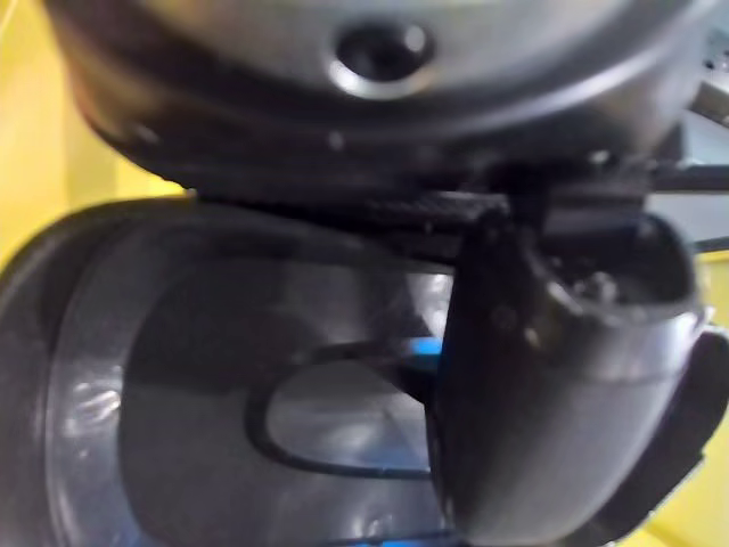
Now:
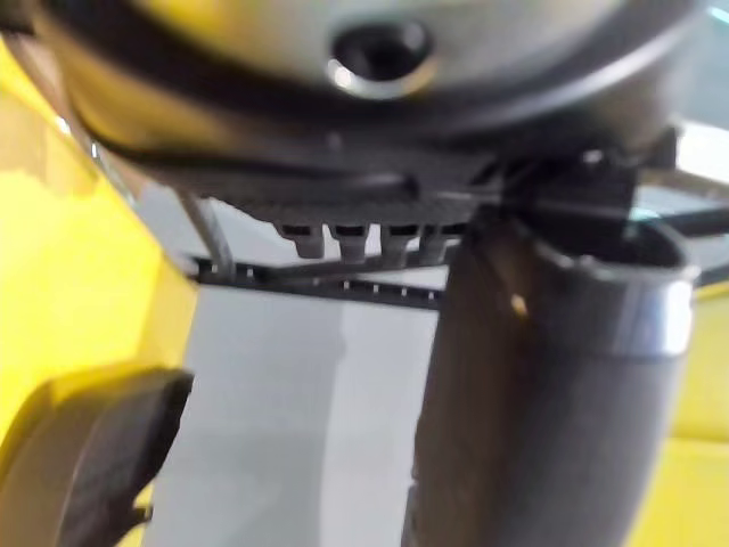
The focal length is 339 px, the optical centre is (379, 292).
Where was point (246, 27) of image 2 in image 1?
moved
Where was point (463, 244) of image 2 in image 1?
on the gripper
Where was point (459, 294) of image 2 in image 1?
on the gripper
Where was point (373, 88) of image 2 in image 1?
moved
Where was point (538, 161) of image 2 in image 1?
on the gripper
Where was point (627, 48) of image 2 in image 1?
on the gripper
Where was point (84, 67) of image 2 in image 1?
on the gripper
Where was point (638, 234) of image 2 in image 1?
on the gripper
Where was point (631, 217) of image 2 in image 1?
on the gripper
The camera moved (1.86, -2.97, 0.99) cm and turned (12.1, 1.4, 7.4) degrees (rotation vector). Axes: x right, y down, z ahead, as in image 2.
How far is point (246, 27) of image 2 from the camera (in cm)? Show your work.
Match in image 1: it moved, so can't triangulate
Estimated depth ≈ 4.4 cm
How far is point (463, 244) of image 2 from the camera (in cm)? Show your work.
Match in image 1: it moves with the camera, so can't triangulate
Estimated depth ≈ 6.2 cm
